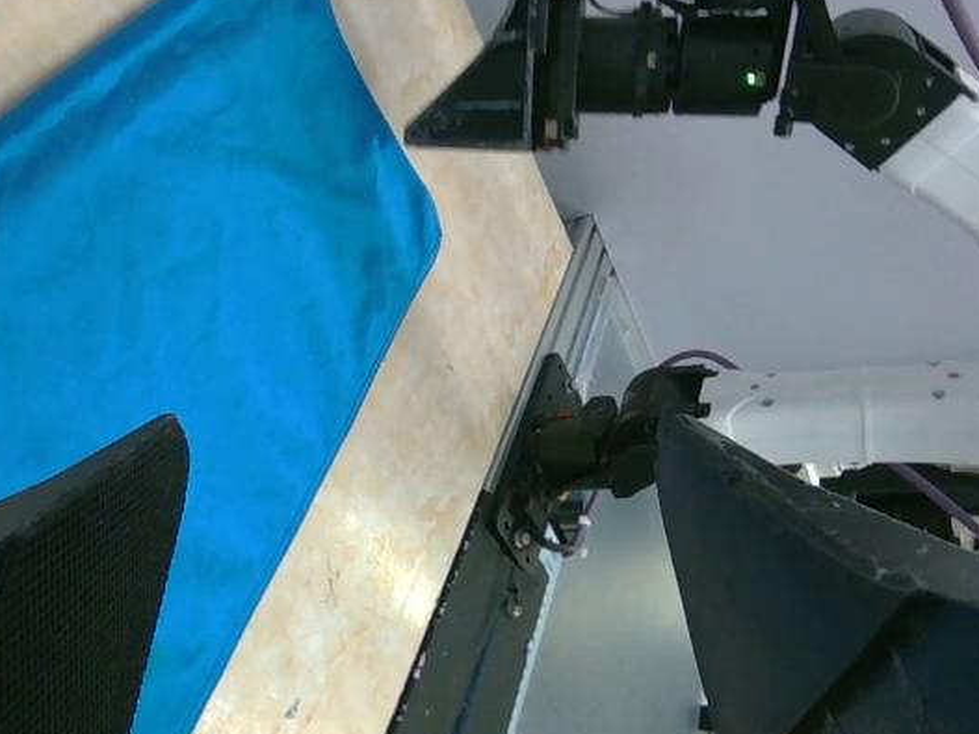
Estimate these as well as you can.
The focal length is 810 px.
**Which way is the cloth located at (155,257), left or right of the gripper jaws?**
left

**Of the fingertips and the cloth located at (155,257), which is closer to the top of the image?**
The cloth located at (155,257) is closer to the top edge than the fingertips.

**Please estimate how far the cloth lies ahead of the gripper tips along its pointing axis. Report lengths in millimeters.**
190mm from the fingertips.

